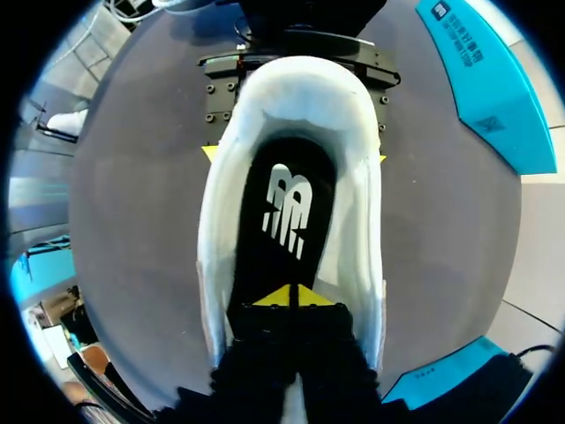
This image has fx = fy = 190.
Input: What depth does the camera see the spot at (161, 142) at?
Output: The depth is 0.148 m.
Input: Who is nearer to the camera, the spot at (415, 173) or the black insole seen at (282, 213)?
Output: The black insole seen at (282, 213), it seems.
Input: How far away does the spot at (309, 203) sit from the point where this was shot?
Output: Depth: 0.119 m.
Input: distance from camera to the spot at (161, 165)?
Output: It's 0.151 m away.
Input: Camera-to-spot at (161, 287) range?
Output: 0.160 m.
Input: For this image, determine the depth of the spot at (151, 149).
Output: Looks like 0.148 m.
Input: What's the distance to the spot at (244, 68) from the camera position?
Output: Estimated at 0.091 m.
